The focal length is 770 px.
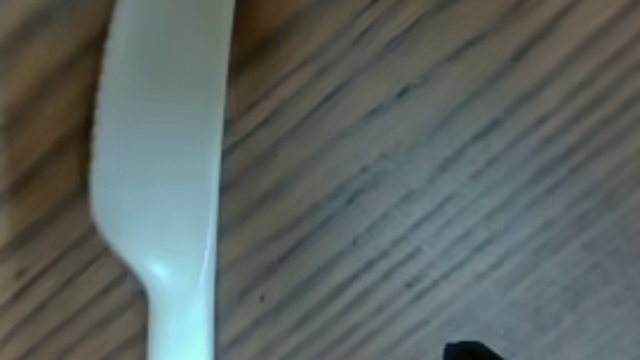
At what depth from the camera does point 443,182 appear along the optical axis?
0.146 m

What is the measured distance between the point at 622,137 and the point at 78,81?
98 mm

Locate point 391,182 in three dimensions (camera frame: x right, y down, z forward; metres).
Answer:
(0.012, 0.000, 0.144)

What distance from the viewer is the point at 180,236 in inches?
5.57

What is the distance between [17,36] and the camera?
0.120m

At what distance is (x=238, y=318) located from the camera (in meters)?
0.153

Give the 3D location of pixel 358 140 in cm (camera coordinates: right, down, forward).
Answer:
(0.6, -0.7, 13.9)

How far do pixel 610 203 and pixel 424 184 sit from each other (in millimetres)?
36

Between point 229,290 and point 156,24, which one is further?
point 229,290

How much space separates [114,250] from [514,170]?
75mm

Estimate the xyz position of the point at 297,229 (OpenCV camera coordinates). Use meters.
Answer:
(-0.005, 0.009, 0.146)

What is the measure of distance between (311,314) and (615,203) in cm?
6.1

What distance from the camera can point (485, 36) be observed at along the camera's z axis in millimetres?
134

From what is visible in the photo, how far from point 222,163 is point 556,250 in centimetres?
6.7

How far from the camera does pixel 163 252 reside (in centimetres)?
14.3

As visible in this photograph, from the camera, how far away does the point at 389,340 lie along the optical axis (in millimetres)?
161

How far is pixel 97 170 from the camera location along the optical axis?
5.18 inches

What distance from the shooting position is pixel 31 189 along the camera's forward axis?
13.3 centimetres

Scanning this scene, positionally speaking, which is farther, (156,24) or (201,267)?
(201,267)

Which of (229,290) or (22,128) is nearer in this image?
(22,128)
